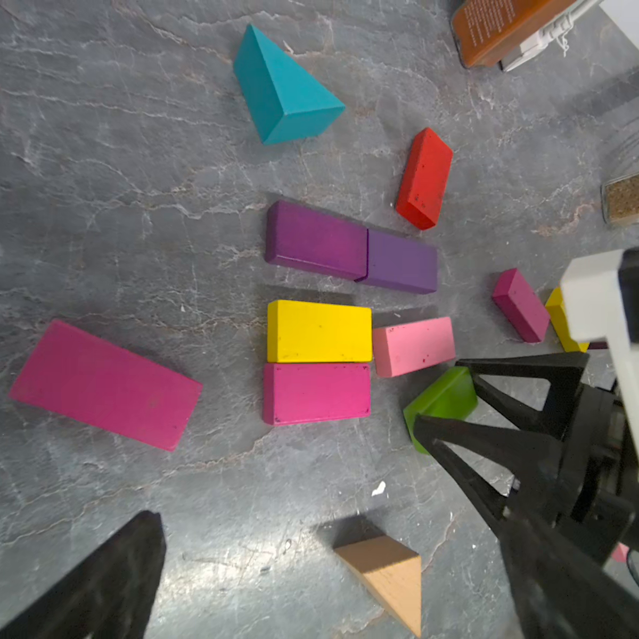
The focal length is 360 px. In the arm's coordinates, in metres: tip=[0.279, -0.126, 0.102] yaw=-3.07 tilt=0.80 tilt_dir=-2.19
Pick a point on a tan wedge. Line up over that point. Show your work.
Tan wedge: at (388, 576)
Where the gripper would land: (223, 454)
Gap right in the picture ~ 0.079 m
Gap up in the picture ~ -0.061 m
Picture right, in the arm's axes = (cos(yaw), sin(yaw)) = (cos(-3.07), sin(-3.07)) = (-0.997, -0.072)
Picture up, in the arm's axes = (-sin(yaw), cos(yaw)) = (0.072, -0.997)
Move = gap right * picture right + gap up * picture up = 0.079 * (-0.997, -0.072) + (-0.061) * (0.072, -0.997) = (-0.083, 0.055) m
New position = tip + move = (0.279, -0.126) + (-0.083, 0.055) = (0.196, -0.071) m
Distance to move = sqrt((-0.083)**2 + 0.055**2) = 0.100 m
Lined up to begin with (within 0.02 m)? 0.100 >= 0.02, so no
